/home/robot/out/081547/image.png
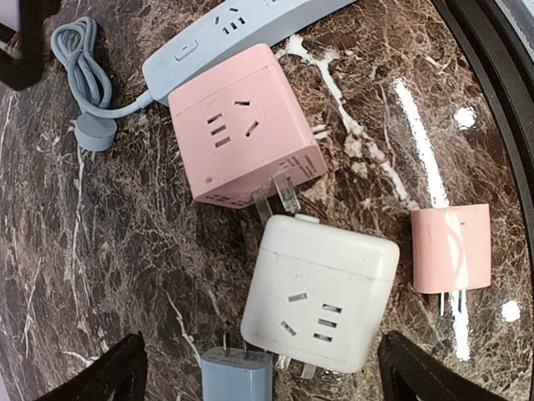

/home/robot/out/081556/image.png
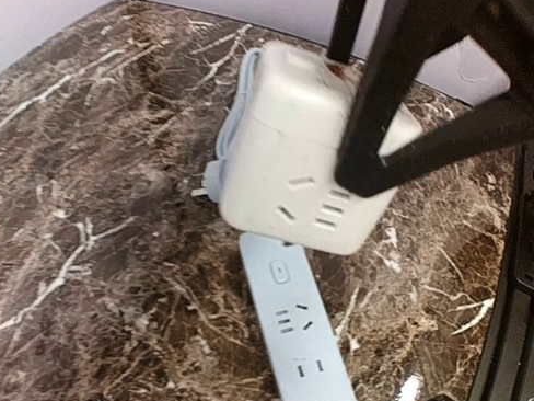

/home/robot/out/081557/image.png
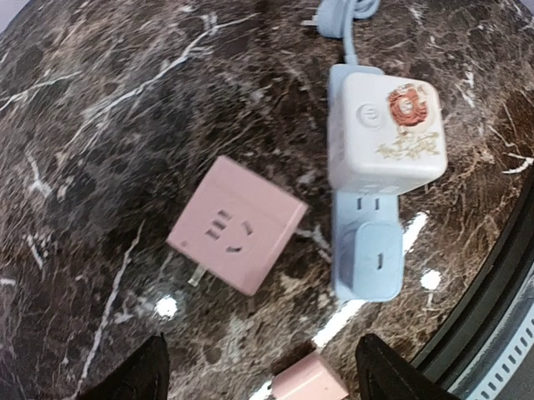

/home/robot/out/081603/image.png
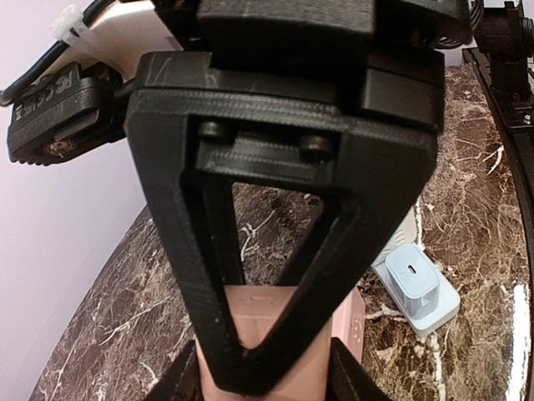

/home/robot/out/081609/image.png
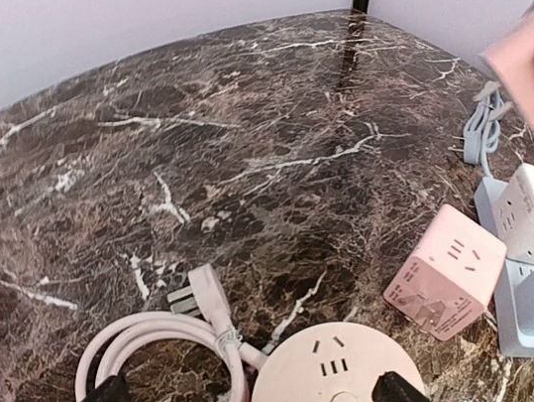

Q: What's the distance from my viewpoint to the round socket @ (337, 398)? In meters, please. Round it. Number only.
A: 0.16
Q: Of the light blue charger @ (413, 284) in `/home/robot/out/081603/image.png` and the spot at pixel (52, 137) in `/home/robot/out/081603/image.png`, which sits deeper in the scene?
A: light blue charger @ (413, 284) in `/home/robot/out/081603/image.png`
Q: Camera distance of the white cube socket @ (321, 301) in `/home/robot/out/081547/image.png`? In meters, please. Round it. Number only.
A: 0.10
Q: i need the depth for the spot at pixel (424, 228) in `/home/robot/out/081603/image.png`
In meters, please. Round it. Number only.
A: 0.26
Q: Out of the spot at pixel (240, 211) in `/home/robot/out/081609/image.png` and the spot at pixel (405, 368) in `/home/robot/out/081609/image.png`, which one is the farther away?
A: spot at pixel (240, 211) in `/home/robot/out/081609/image.png`
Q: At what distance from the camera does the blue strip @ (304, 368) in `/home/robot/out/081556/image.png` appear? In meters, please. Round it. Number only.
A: 0.22
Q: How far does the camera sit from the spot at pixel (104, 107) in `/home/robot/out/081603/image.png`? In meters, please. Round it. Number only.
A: 0.08
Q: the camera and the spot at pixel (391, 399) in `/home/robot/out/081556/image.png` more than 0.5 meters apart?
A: no
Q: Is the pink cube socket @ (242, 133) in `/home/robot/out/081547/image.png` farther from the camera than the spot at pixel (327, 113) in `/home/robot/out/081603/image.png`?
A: yes
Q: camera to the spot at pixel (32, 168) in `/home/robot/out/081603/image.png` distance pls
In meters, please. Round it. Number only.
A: 0.47
